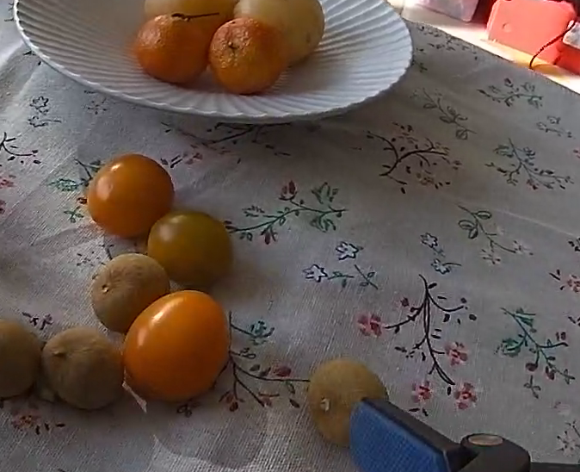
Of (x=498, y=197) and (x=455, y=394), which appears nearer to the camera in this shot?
(x=455, y=394)

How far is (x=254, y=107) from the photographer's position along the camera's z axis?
26.5cm

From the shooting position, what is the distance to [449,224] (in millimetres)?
281

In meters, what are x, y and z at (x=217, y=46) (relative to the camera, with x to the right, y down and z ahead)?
(-0.031, -0.088, 0.287)

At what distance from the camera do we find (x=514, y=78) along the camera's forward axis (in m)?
0.396

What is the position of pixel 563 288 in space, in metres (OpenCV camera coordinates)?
(0.124, 0.022, 0.269)

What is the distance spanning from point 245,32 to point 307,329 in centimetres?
14.1

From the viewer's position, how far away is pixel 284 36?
0.295 m

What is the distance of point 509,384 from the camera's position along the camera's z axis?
0.225m

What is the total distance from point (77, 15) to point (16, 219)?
0.130 m

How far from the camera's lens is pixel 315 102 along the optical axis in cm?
27.4

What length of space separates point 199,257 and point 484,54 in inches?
10.79

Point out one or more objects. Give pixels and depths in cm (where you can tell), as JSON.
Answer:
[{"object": "white ribbed plate", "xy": [53, 14], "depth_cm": 29.2}, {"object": "longan", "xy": [342, 394]}]

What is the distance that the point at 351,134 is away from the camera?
306 millimetres

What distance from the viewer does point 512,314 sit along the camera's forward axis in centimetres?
24.9

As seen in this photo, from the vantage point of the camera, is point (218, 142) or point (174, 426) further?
point (218, 142)

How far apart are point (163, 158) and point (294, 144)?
0.060 m

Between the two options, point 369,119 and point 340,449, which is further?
point 369,119
